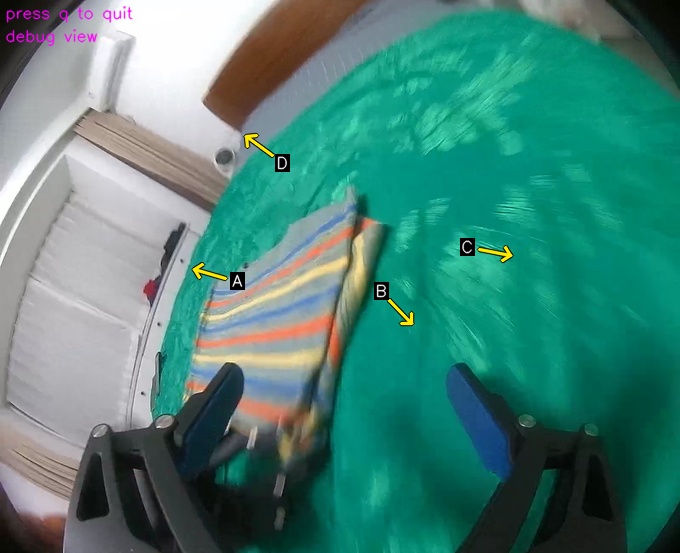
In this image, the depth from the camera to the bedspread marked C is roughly thirteen centimetres.
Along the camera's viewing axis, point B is seventeen centimetres out.
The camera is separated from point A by eighty-nine centimetres.
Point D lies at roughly one hundred forty-two centimetres from the camera.
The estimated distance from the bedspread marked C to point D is one hundred seventy-eight centimetres.
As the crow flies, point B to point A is ninety-five centimetres.
